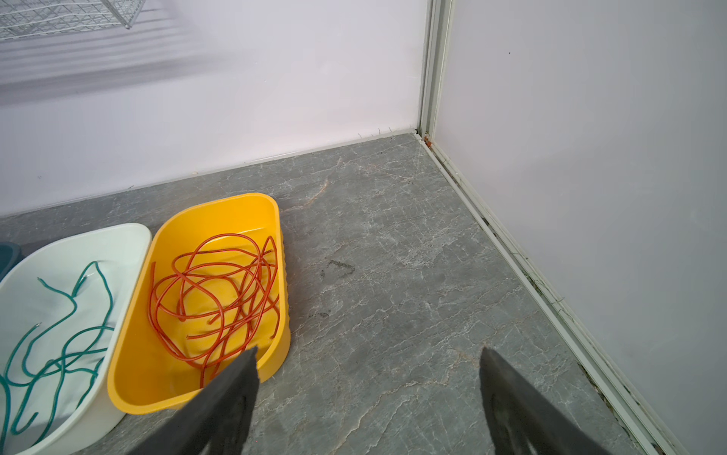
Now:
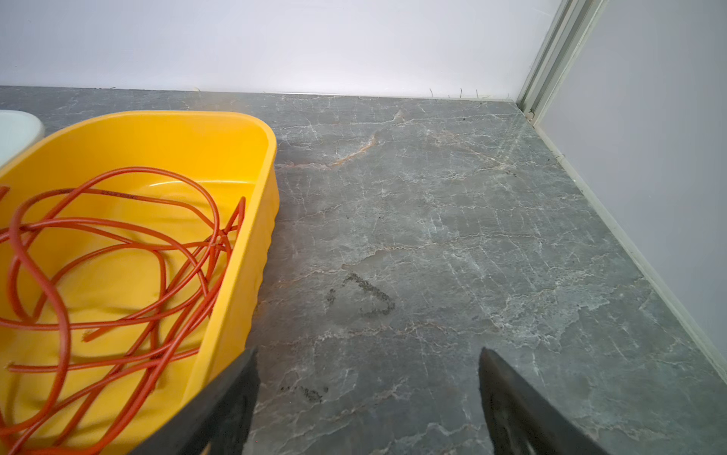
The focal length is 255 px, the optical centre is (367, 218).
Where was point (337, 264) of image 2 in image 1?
[322, 258]
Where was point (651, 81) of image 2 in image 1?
[469, 116]
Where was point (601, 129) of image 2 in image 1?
[458, 142]
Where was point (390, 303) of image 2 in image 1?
[352, 268]
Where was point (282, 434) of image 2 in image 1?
[315, 331]
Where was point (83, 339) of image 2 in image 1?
[208, 323]
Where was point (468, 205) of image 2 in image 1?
[387, 208]
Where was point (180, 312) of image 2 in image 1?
[250, 299]
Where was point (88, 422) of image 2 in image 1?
[229, 351]
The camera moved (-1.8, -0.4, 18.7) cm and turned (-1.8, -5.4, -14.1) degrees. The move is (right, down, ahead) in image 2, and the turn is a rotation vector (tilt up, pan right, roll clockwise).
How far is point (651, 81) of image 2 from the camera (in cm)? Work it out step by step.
In image 1: (469, 116)
Lens distortion: small, but non-square pixels can throw off triangulation
Estimated depth ~ 25.7 cm
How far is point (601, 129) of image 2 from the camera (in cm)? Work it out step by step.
In image 1: (458, 142)
Lens distortion: small
Corrected for the turn = (458, 142) rotated by (1.8, 5.4, 14.1) degrees = (505, 159)
Disparity in x = 505 - 601 = -96 px
Pixels from centre = 505 - 367 = 138 px
Depth = (focal length * move right - pixels from centre * move ahead) / disparity = (255 * (-1.8) - 138 * 18.7) / (-96) = (-459 - 2580.6) / (-96) = -3039.6 / (-96) = 31.7 cm
